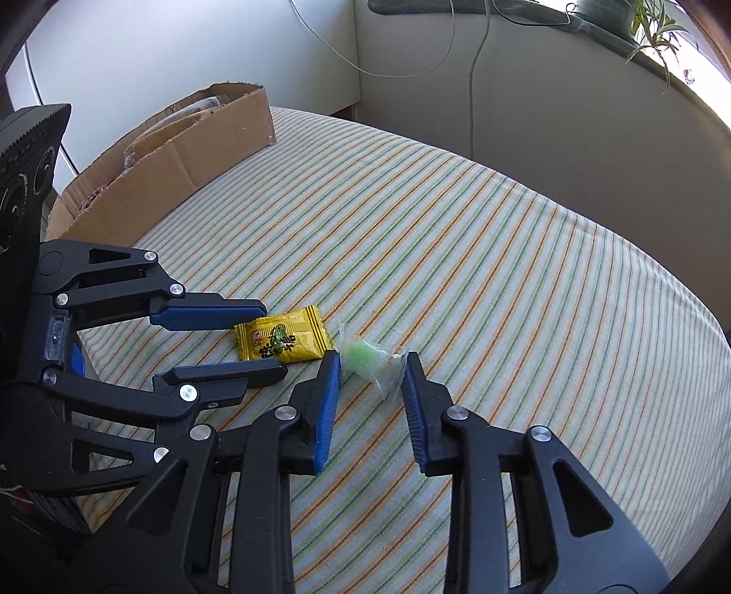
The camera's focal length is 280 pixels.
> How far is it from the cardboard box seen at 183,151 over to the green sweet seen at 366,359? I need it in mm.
218
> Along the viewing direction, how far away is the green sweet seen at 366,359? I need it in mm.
118
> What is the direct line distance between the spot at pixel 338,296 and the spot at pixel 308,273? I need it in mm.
24
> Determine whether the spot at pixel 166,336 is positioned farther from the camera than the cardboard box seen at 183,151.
no
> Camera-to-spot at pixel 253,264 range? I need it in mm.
164
